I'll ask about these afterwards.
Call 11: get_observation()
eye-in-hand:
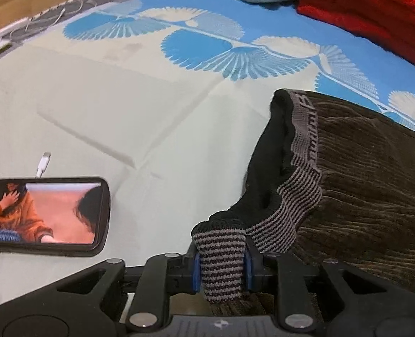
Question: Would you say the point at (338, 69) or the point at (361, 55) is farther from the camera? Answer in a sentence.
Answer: Comparing the point at (338, 69) with the point at (361, 55), the object at greater depth is the point at (361, 55).

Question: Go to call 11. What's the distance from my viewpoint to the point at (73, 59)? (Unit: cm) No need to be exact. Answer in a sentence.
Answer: The depth of the point at (73, 59) is 46cm.

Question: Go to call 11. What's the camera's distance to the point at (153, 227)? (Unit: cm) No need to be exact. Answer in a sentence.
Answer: The distance from the camera to the point at (153, 227) is 25cm.

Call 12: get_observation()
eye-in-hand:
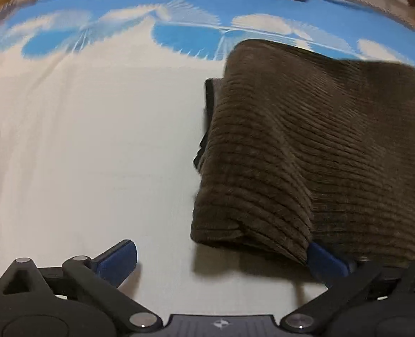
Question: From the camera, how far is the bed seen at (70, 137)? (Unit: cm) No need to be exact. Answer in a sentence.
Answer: The bed seen at (70, 137) appears at a camera distance of 25cm.

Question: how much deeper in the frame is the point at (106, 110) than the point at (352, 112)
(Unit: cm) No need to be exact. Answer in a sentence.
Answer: Relative to the point at (352, 112), the point at (106, 110) is further back by 5cm.

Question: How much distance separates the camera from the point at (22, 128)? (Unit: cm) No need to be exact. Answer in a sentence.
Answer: The point at (22, 128) appears at a camera distance of 26cm.

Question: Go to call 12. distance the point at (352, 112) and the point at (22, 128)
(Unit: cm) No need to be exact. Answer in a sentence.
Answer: The 3D distance between the point at (352, 112) and the point at (22, 128) comes to 37cm.

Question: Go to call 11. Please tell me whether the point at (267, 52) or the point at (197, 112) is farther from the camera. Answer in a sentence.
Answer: Seen from the camera, of the point at (267, 52) and the point at (197, 112) the further one is the point at (267, 52).

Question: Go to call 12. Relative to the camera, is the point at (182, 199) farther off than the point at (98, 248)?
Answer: yes

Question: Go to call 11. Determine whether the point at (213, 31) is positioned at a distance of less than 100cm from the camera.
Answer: yes

